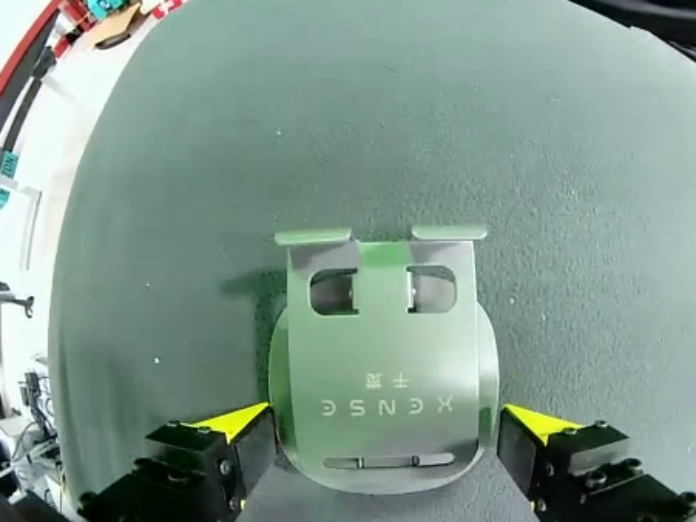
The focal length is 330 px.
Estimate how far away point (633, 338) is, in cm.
11.6
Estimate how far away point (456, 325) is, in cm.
9.6
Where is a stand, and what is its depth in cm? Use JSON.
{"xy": [378, 371], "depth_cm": 9.5}
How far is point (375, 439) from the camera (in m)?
0.093
